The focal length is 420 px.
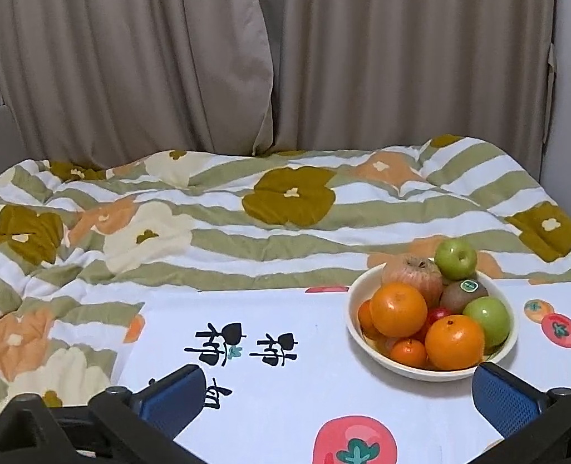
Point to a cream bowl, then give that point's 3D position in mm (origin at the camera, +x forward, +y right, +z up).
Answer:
(434, 374), at (350, 136, -132)

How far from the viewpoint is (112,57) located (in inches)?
52.40

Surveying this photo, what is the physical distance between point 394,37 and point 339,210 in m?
0.704

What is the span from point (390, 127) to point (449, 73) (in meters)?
0.299

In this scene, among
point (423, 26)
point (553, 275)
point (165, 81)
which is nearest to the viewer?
point (553, 275)

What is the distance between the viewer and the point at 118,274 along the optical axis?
3.080 feet

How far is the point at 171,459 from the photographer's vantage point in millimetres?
67

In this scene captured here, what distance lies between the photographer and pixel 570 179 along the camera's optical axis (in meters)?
1.199

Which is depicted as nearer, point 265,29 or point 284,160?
point 265,29

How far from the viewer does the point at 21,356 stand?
0.709 metres

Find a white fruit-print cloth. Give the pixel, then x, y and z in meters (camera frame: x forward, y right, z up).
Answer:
(289, 405), at (0.380, 0.001, -0.168)

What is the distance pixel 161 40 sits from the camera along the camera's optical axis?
131.0cm

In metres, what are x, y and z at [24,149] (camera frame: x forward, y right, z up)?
(1.487, -1.112, 0.370)

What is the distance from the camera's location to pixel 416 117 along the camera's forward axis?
4.682ft

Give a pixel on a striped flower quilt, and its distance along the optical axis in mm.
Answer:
(289, 221), 1050 mm

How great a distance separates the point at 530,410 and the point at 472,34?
1.515m

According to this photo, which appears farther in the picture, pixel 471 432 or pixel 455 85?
pixel 455 85

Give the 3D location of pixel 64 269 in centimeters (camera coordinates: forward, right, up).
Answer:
(94.8, -56.5, -8.1)

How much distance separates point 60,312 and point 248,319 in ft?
1.926

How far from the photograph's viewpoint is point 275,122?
139.8cm
